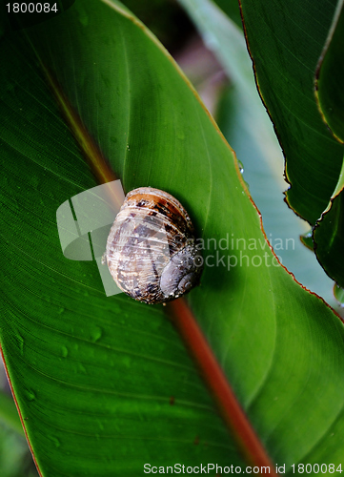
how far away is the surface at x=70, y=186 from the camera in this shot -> 12.1 centimetres.
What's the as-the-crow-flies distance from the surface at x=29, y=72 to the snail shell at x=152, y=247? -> 5.1 centimetres.
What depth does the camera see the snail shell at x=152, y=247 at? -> 13.0 centimetres.
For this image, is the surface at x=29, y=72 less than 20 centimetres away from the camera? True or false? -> True.
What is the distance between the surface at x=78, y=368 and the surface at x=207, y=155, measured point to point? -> 6.0 centimetres.
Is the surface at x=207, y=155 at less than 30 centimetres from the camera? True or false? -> True.
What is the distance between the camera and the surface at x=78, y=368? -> 12.2 centimetres.
